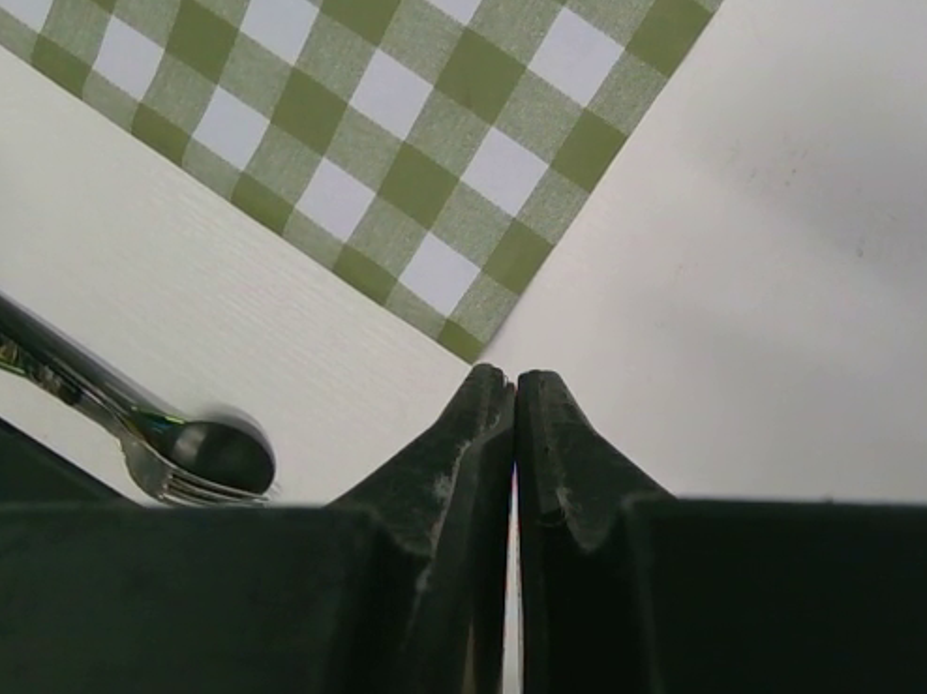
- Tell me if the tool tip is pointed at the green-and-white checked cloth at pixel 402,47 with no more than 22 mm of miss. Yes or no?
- no
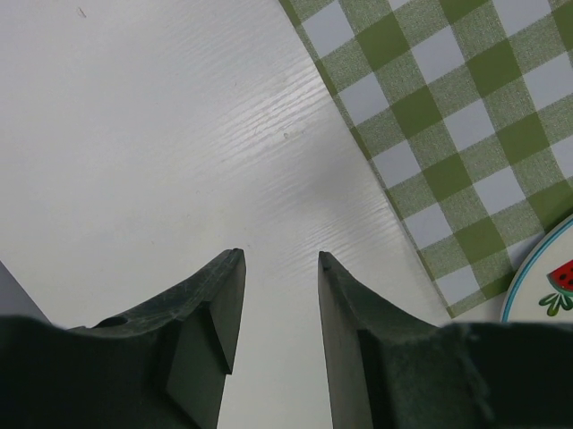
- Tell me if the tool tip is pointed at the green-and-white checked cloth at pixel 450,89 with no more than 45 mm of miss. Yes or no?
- no
